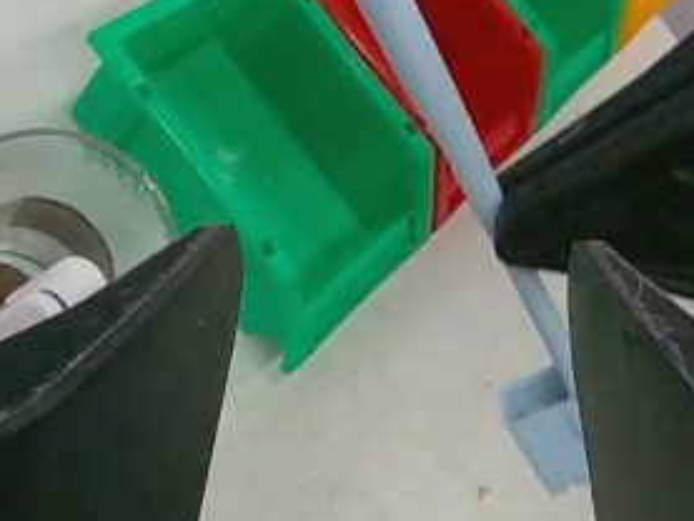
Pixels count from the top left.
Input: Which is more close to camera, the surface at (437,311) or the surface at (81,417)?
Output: surface at (81,417)
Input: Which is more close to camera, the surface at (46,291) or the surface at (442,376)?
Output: surface at (46,291)
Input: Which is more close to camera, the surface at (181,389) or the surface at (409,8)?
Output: surface at (181,389)
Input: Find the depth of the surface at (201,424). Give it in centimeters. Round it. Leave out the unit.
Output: 14
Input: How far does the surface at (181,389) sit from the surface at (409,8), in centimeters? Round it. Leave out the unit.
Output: 8
